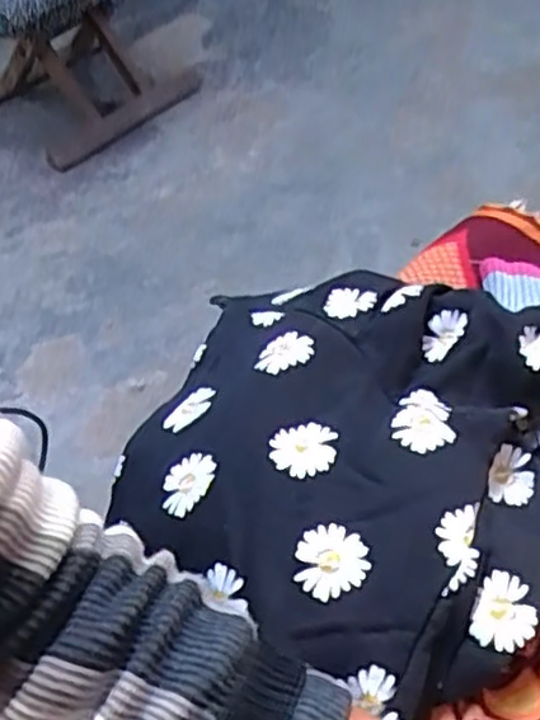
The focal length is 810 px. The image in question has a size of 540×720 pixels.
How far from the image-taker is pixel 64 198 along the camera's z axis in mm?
1222

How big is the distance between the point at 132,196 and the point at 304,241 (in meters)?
0.28

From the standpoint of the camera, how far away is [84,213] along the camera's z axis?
1189 mm

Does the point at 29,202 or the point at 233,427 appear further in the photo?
the point at 29,202

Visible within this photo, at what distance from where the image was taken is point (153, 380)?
989 millimetres

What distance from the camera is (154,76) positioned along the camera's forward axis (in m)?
1.45

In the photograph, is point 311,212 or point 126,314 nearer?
point 126,314

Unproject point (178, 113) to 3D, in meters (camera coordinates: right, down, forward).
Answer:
(-0.155, -0.417, 1.382)

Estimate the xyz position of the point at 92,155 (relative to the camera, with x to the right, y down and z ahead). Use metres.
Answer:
(-0.289, -0.332, 1.316)

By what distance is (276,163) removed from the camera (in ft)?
4.09

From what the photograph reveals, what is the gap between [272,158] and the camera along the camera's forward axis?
1.26m

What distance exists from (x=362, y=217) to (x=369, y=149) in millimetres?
128

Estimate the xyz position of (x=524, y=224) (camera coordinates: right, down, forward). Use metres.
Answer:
(0.190, -0.101, 0.621)

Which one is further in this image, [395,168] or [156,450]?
[395,168]

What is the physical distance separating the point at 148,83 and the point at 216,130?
192 millimetres

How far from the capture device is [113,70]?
139.9 cm

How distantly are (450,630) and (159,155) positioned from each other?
1.06 metres

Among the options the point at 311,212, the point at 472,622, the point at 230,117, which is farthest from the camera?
the point at 230,117

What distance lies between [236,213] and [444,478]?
0.84 metres

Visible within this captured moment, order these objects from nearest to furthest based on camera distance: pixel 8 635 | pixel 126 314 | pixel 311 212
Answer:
pixel 8 635 → pixel 126 314 → pixel 311 212

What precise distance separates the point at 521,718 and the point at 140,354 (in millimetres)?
729

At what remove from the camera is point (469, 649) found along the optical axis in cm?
37.6

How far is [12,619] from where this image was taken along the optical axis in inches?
9.60
